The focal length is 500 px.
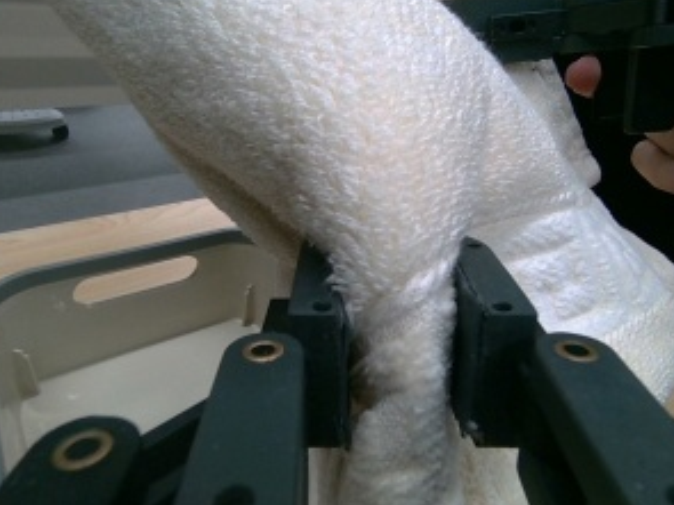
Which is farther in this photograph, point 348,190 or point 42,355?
point 42,355

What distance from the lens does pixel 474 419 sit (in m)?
0.081

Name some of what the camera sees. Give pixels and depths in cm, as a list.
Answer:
- towel [359,117]: 8.3 cm
- bin [85,323]: 33.4 cm

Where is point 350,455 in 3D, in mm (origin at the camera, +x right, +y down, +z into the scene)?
(2, 35, 85)

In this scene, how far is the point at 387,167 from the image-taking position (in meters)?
0.084

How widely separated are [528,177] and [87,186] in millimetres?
1668

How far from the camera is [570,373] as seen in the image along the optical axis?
6.5 cm

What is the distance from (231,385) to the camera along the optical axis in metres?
0.063

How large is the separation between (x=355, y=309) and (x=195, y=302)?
1.037 ft

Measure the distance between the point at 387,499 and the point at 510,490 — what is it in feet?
0.094

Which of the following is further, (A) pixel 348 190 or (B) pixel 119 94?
(B) pixel 119 94

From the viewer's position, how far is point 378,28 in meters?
0.087

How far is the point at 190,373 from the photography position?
36.2 centimetres

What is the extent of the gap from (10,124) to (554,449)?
196.8 centimetres

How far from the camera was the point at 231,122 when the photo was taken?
82mm

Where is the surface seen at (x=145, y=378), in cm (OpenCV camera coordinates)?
(-13.6, 8.9, 35.3)

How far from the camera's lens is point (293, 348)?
7.1 centimetres

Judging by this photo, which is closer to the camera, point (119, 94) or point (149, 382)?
point (149, 382)
